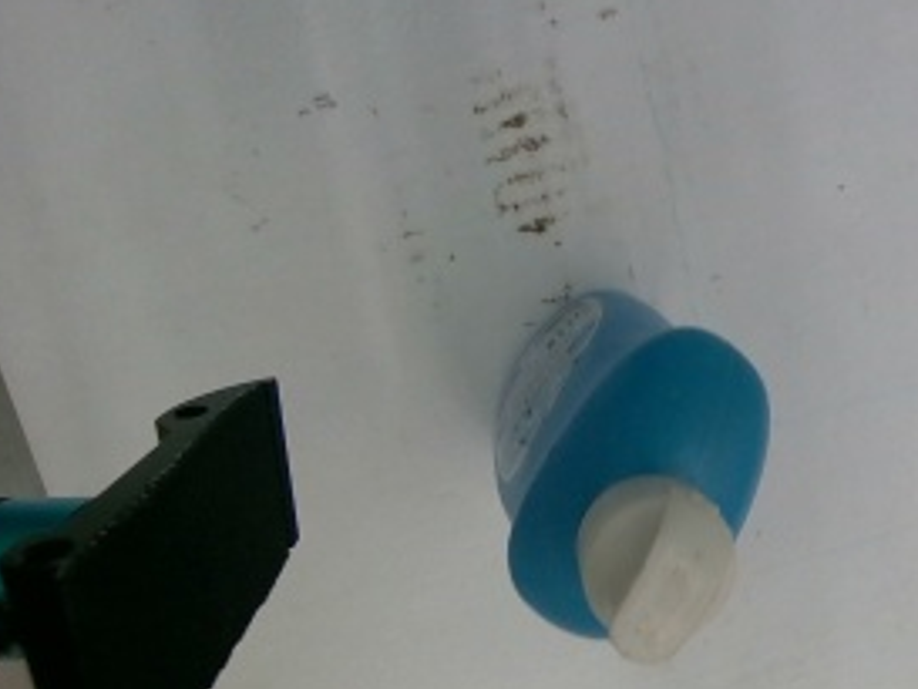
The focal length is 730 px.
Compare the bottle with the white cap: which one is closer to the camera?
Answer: the white cap
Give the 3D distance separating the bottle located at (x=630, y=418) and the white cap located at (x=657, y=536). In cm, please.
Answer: 3.3 cm
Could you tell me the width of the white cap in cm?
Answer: 3.2 cm
